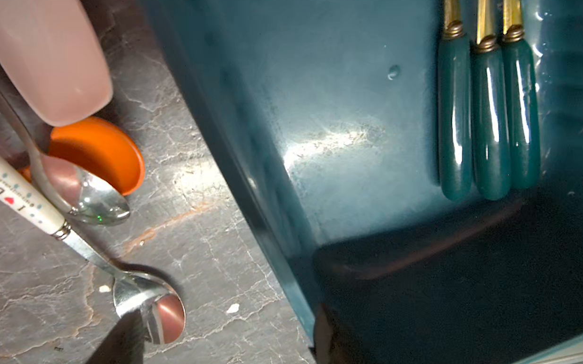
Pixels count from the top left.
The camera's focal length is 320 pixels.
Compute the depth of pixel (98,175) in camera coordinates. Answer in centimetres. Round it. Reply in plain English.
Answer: From the viewpoint of this photo, pixel (98,175) is 13 centimetres away.
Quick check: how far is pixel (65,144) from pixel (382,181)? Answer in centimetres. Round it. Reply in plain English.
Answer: The estimated distance from pixel (382,181) to pixel (65,144) is 16 centimetres.
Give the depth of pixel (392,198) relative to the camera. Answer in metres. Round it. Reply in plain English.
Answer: The camera sees pixel (392,198) at a depth of 0.19 metres.
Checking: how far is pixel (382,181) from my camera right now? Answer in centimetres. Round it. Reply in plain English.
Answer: The range from the camera to pixel (382,181) is 19 centimetres.
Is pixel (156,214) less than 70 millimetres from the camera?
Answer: Nope.
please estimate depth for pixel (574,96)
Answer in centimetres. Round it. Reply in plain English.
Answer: The distance between the lens and pixel (574,96) is 17 centimetres.
